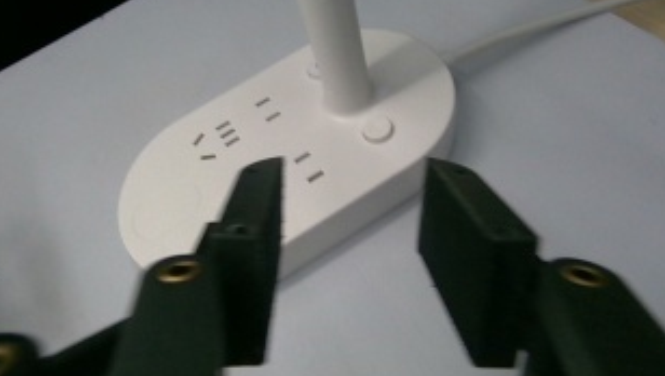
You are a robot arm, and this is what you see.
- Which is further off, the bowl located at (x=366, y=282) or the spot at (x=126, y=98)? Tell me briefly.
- The camera can't see the bowl from here.
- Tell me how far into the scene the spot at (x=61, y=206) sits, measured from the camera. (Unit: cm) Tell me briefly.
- The spot at (x=61, y=206) sits about 28.0 cm away.
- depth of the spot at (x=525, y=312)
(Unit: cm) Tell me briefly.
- Roughly 7.6 cm from the viewpoint.
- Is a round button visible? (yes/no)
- Yes
